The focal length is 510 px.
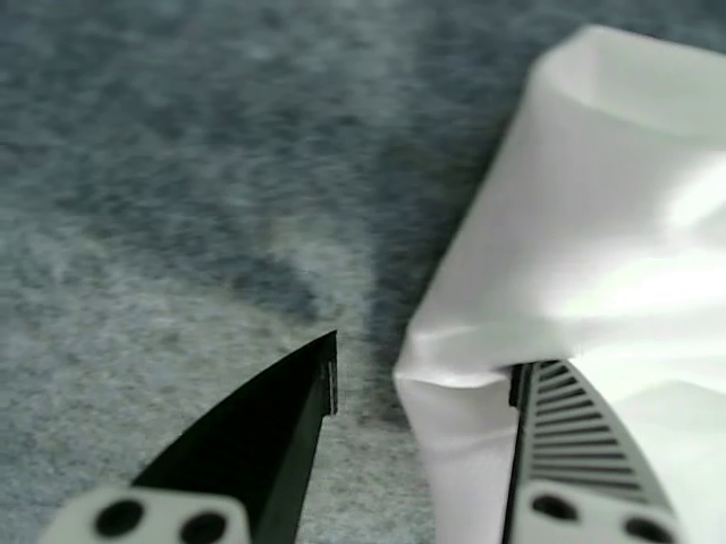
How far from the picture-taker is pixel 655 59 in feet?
0.337

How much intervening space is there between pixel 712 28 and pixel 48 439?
0.224m

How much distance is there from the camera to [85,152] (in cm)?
11.8

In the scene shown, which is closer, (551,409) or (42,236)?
(551,409)

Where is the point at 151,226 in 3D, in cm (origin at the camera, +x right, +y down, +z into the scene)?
(-5.1, -1.1, 12.9)

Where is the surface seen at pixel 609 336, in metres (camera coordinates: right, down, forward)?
(0.059, 0.016, 0.120)

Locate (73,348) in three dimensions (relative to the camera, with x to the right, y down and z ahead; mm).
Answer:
(-84, 24, 155)

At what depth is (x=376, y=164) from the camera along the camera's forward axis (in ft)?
0.385

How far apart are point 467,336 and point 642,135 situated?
6.0cm

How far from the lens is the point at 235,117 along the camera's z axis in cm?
11.2

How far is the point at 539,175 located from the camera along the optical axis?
11.1 centimetres

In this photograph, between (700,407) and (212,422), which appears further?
(700,407)

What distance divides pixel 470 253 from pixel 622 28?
0.055 metres

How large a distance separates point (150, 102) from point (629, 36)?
0.098m

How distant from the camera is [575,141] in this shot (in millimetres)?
106

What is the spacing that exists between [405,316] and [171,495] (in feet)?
0.273

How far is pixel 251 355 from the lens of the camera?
0.508 ft

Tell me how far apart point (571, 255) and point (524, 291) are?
0.013m

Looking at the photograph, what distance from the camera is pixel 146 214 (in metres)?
0.127

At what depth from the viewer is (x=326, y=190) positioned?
122 mm
